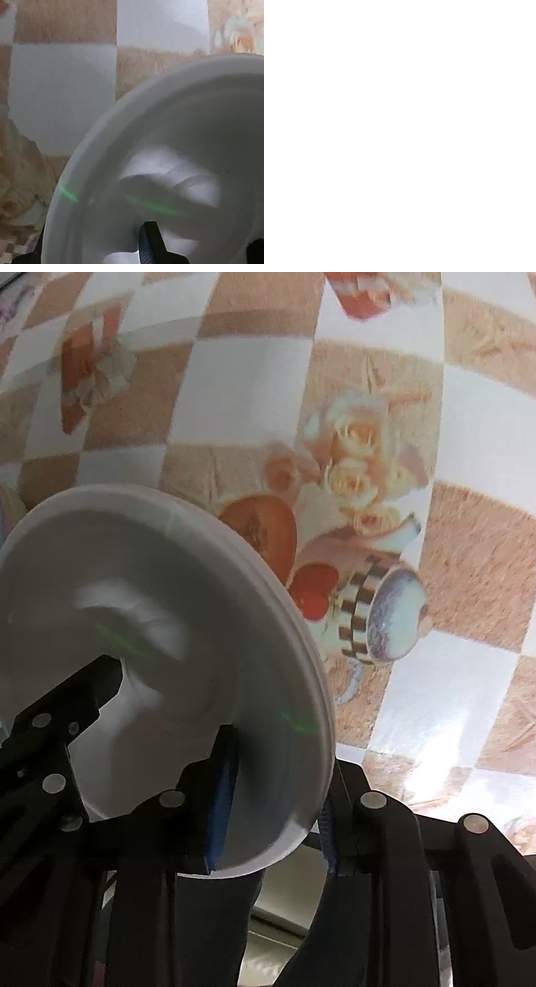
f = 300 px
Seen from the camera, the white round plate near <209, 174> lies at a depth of 4.9 inches.
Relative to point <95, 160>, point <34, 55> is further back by 2.6 inches.
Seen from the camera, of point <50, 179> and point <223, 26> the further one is point <223, 26>.
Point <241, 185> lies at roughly 5.0 inches from the camera.
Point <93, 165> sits 3.2 inches from the camera.
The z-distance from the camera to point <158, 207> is 4.8 inches.
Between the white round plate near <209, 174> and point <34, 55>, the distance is 4.2 inches.
